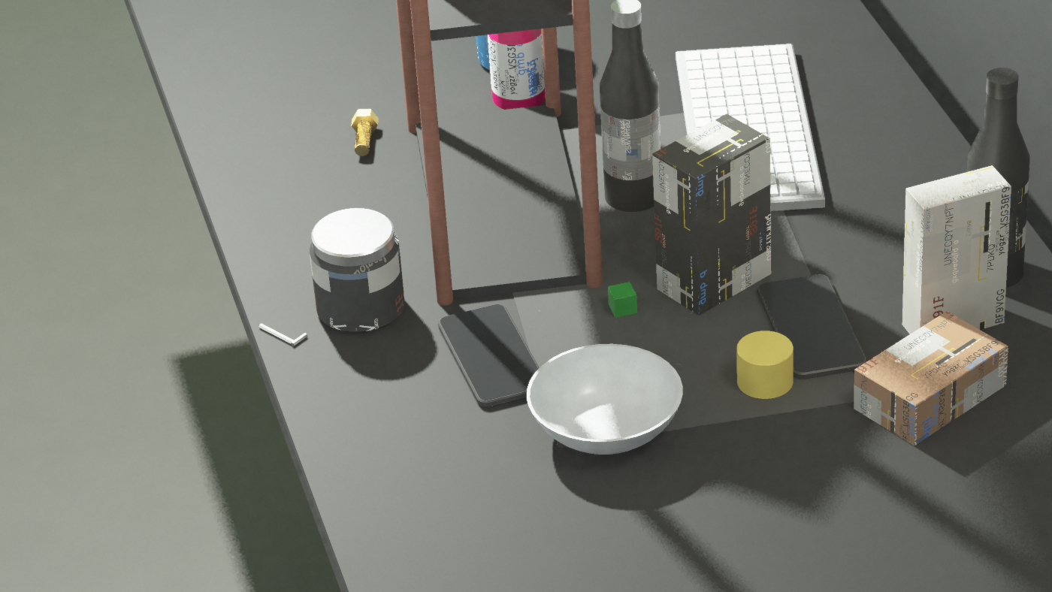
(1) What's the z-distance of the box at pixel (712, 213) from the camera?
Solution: 2.90 meters
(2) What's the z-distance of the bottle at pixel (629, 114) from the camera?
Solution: 3.04 meters
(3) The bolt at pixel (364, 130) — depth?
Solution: 3.22 meters
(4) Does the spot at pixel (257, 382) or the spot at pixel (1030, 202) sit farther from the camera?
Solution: the spot at pixel (257, 382)
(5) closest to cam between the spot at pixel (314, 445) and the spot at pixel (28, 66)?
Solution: the spot at pixel (314, 445)
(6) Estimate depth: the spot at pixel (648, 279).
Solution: 3.01 meters
